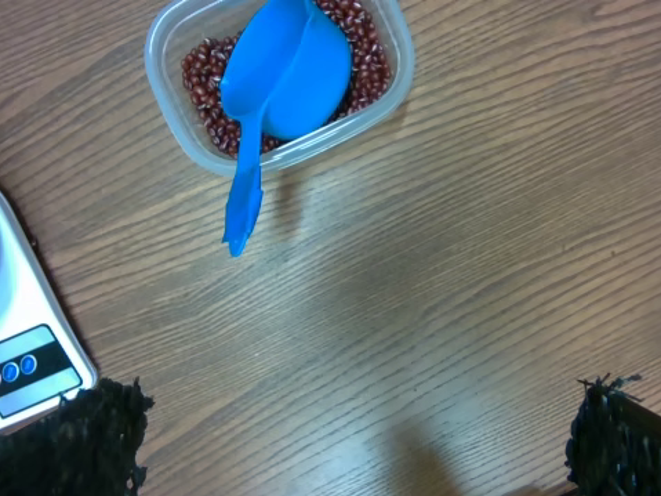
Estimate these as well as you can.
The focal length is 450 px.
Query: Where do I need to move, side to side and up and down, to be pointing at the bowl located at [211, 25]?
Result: left 0.102 metres; up 0.082 metres
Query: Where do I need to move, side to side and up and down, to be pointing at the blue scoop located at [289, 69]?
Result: left 0.043 metres; up 0.057 metres
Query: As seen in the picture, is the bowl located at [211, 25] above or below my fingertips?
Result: above
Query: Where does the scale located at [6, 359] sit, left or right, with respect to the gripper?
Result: left
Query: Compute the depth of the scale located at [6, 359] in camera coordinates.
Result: 0.332 metres
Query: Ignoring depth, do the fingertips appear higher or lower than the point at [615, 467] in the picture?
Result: higher
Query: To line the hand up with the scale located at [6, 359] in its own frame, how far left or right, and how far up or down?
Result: left 0.268 metres; down 0.144 metres
